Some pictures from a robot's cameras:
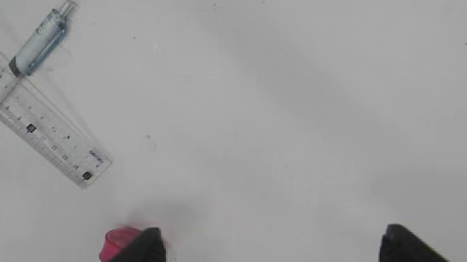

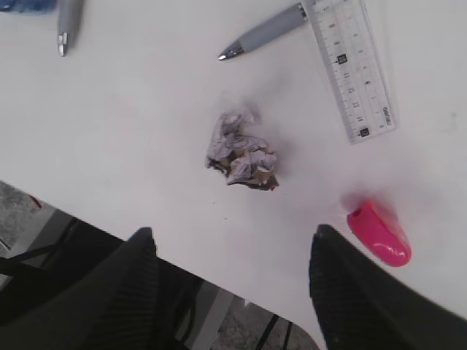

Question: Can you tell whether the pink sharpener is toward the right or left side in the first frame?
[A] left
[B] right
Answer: A

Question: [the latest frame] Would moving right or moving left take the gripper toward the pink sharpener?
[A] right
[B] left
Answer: A

